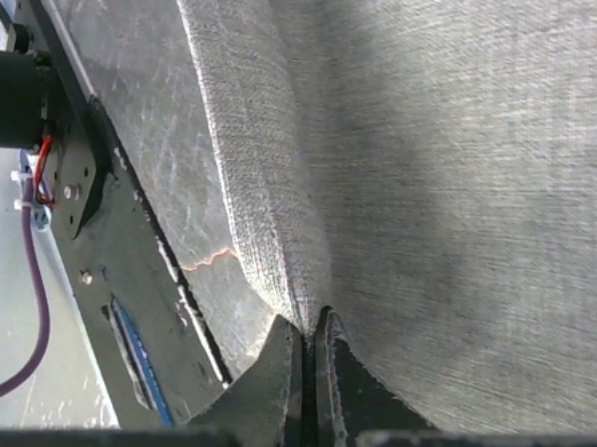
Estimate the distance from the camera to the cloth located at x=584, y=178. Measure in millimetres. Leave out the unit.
130
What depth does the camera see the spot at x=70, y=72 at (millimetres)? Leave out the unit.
382
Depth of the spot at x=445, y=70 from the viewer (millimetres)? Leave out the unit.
159
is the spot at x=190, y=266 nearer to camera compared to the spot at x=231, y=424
No.
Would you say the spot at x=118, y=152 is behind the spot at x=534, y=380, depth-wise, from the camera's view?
Yes.
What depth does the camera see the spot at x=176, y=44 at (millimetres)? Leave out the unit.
278
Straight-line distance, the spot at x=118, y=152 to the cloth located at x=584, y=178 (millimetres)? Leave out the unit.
264
